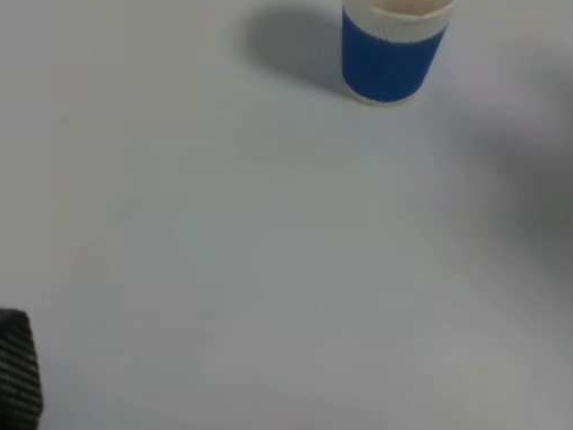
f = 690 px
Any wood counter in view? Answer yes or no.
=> No.
What depth would a depth sensor at the camera report for point <91, 247>? Round it. Tell me briefly.
=> Maybe 36cm.
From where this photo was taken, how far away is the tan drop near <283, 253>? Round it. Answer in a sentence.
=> I can't find the tan drop in this picture.
From where this photo was taken, how far away is the white table near <190, 237>? Round it. Tell me briefly.
=> Depth: 37cm.
